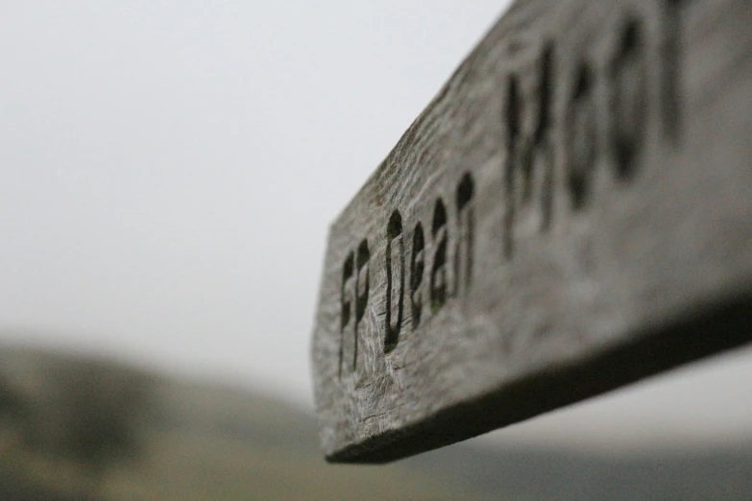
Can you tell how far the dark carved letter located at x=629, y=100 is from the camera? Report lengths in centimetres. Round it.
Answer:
roughly 28 centimetres
